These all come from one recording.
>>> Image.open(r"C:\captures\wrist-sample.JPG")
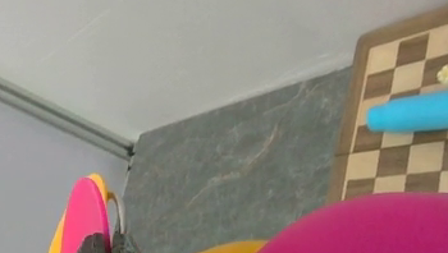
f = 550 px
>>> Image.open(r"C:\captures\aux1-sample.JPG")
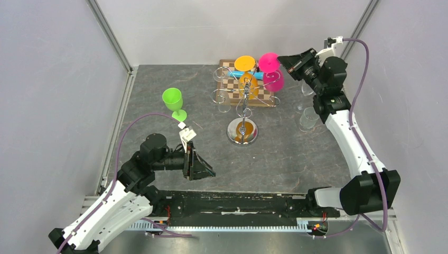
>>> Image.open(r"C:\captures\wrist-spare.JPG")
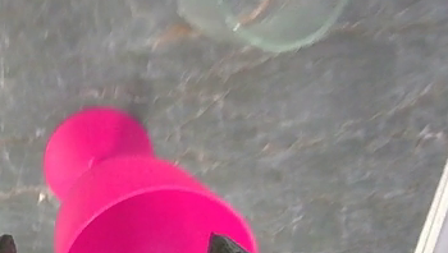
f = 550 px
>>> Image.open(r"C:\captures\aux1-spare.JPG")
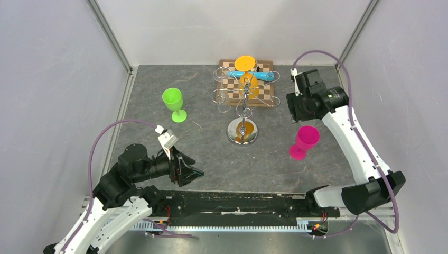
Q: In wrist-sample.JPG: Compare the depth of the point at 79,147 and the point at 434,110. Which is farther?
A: The point at 79,147
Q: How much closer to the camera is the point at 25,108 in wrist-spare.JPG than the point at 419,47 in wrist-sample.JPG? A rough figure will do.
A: 10 in
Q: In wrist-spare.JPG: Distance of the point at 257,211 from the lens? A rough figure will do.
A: Approx. 16 in
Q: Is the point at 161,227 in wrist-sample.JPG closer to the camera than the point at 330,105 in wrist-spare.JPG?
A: No
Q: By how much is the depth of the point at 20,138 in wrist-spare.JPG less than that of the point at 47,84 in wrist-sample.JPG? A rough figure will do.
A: 22 in
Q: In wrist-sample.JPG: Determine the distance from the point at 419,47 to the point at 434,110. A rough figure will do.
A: Approx. 4 in
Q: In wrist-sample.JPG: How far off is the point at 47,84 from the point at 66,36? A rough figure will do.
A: Approx. 7 in
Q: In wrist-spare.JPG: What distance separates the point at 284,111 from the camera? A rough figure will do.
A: Approx. 16 in
